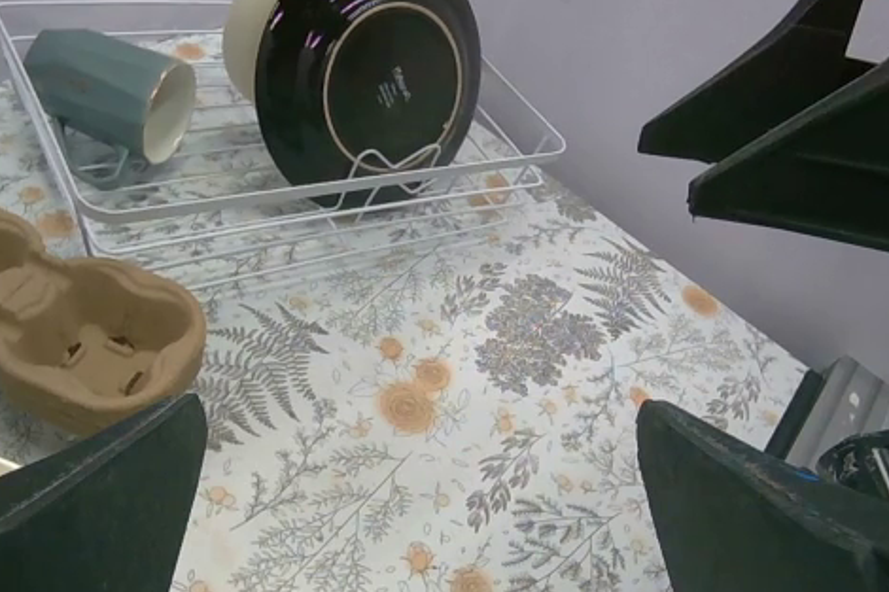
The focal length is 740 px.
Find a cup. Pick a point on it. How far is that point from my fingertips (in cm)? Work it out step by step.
Where the fingertips would meet: pixel (419, 416), depth ≈ 14.9 cm
Cup: pixel (127, 93), depth ≈ 54.7 cm
Ahead = object depth - fingertip depth = 54.7 - 14.9 = 39.8 cm
Right of the fingertips ≈ -22.0 cm
Down from the fingertips ≈ -19.1 cm
Total distance = √(ahead² + right² + down²) = √(39.8² + (-22.0)² + (-19.1)²) = 49.3 cm
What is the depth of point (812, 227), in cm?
23.9
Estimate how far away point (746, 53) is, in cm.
31.2
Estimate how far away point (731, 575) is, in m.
0.10
